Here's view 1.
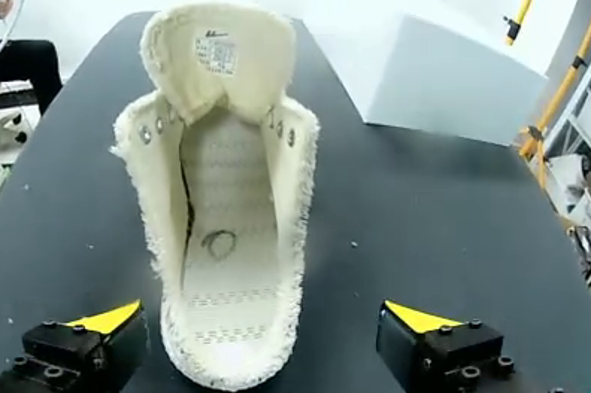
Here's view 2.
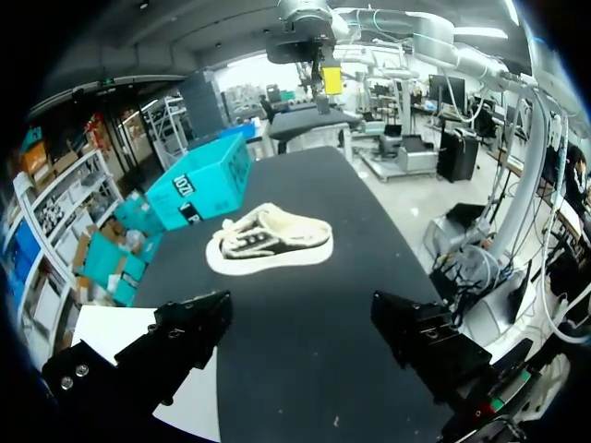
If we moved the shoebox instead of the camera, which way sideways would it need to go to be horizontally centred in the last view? Right.
